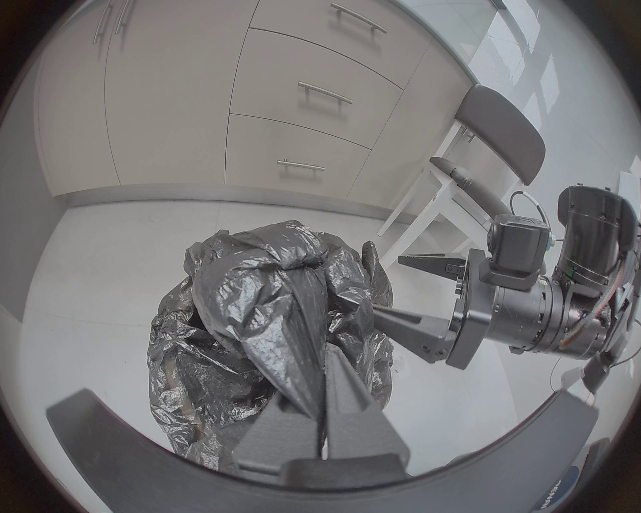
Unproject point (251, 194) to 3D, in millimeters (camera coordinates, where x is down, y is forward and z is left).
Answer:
(-235, 611, 263)

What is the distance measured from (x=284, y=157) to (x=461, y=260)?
0.520 m

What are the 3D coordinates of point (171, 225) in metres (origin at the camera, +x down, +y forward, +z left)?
(-0.103, 0.455, 0.490)

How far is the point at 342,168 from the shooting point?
563 millimetres

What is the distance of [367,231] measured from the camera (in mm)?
808

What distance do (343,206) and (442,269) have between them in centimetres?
67.1

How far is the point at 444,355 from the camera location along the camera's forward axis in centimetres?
8.3

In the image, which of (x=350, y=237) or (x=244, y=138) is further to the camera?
(x=350, y=237)

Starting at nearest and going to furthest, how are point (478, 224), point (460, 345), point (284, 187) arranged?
point (460, 345) → point (478, 224) → point (284, 187)

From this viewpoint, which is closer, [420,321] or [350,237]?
[420,321]

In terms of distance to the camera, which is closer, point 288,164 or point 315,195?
point 288,164

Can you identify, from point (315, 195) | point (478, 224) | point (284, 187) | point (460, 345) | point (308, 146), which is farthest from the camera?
point (315, 195)

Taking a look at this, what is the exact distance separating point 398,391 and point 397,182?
2.505 ft

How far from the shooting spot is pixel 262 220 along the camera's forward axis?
612mm

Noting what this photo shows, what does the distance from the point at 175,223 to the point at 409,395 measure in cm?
90.7

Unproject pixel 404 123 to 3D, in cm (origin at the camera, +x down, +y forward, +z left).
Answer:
(-44.3, 44.9, -27.8)

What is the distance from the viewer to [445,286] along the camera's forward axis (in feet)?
2.583

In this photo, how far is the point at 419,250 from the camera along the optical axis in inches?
34.74

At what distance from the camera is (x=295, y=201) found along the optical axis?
0.703 m

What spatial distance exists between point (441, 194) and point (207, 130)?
1.921ft

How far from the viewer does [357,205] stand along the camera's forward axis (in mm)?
790

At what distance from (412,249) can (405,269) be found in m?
0.182

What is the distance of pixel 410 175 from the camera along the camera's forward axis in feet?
2.125
